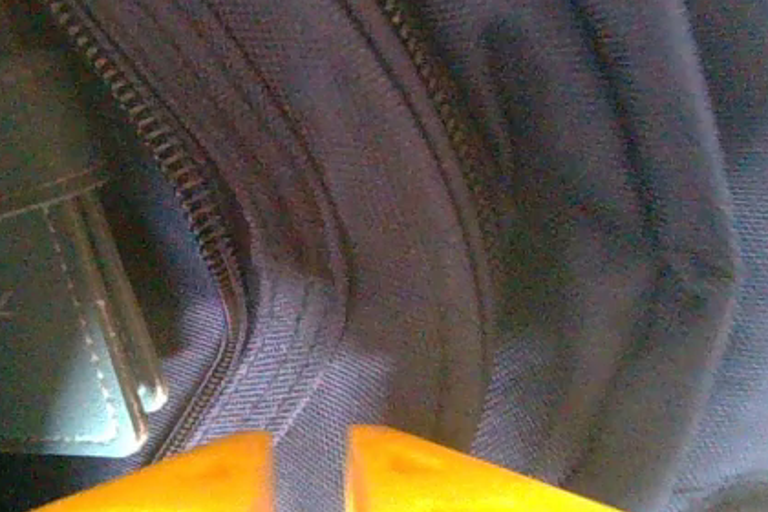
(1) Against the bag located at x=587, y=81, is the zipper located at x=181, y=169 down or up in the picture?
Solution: Down.
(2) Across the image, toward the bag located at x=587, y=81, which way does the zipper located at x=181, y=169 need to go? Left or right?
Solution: Right.
